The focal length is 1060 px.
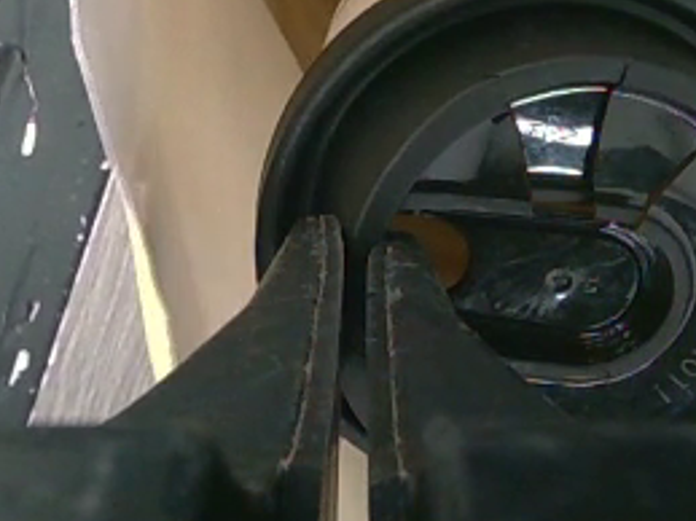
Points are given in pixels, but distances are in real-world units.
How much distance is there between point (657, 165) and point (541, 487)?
0.378 feet

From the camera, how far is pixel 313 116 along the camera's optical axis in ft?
0.47

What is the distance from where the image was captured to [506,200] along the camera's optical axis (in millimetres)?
143

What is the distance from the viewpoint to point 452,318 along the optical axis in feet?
0.35

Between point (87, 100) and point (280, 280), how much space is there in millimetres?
289

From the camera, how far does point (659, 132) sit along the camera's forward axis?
0.457 feet

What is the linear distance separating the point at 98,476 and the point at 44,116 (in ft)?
1.23

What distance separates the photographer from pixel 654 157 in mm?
141

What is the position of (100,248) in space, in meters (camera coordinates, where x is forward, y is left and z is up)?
(0.411, 0.095, 0.005)

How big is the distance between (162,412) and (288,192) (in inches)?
2.69

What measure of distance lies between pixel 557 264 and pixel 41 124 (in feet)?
0.93

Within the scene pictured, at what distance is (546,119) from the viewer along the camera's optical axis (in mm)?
138

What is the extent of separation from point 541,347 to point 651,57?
0.147ft

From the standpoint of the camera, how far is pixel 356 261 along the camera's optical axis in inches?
5.38

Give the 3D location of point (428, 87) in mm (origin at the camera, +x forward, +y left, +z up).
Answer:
(137, -11, 23)

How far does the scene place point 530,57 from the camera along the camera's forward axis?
13.4 centimetres

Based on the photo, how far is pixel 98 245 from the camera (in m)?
0.41

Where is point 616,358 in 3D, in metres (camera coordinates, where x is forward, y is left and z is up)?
(0.154, -0.039, -0.014)
